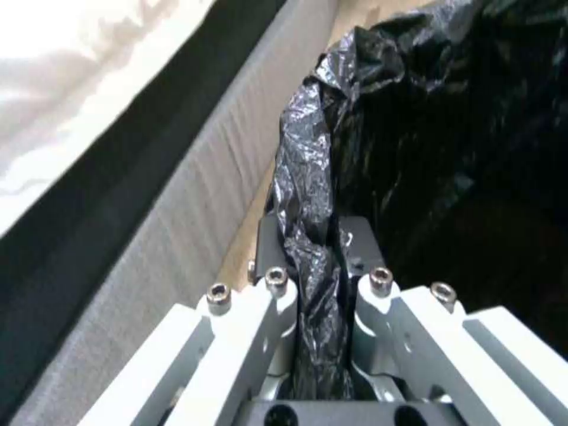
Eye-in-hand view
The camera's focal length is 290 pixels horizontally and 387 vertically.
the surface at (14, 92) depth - 21.3 centimeters
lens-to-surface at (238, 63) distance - 56.1 centimeters
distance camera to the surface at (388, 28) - 15.8 centimeters
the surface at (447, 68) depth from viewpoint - 16.4 centimeters
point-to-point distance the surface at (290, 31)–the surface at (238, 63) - 26.1 centimeters
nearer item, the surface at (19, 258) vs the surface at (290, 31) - The surface at (19, 258)
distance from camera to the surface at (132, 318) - 35.0 centimeters
